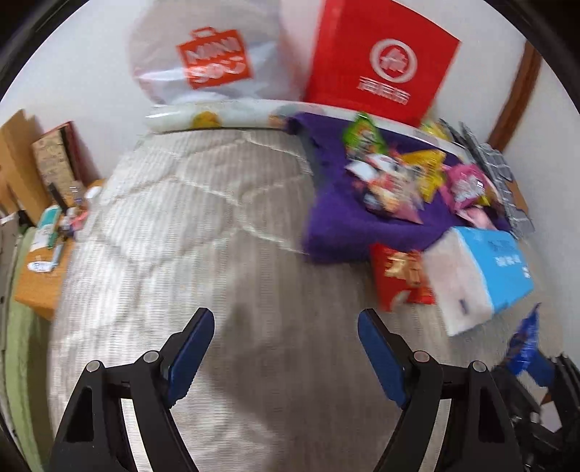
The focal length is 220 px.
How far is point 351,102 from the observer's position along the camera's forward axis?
0.308 m

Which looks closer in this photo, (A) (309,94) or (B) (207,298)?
(B) (207,298)

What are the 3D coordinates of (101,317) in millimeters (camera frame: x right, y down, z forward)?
(-140, 49, 120)

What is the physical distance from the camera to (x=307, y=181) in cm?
23.2

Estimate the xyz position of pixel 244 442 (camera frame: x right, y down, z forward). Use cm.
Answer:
(-2.5, 11.5, 9.7)

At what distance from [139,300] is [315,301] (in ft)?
0.431

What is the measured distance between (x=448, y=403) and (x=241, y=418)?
0.553ft

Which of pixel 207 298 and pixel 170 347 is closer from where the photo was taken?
pixel 170 347

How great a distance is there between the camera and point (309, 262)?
0.576ft

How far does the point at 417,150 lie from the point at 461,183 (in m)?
0.111

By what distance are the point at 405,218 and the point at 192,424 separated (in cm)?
25.2

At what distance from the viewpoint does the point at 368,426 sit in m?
0.109

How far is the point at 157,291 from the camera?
0.468 ft

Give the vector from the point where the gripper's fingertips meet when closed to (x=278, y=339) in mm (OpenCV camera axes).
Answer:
(-4, 23, 9)

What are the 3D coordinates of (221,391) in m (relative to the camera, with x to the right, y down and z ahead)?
(-0.039, 0.086, 0.114)

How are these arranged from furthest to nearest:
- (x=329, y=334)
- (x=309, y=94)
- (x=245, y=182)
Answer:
(x=309, y=94)
(x=245, y=182)
(x=329, y=334)

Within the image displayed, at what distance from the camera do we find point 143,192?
193mm

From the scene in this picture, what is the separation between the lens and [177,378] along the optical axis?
2.55 inches

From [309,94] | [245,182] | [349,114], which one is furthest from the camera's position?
[309,94]

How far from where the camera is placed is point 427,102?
0.285m

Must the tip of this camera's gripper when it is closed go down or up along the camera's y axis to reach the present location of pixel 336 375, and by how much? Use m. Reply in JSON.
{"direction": "down", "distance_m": 0.047}

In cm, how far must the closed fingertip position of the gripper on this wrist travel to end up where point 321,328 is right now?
3.5

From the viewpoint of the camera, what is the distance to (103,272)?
0.140 metres

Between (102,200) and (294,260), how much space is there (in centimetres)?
22.0

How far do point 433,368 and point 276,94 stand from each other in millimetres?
349

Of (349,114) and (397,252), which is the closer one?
(397,252)

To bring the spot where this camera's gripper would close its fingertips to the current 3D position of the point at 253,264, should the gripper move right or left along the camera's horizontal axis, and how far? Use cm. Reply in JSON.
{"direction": "left", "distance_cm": 2.4}
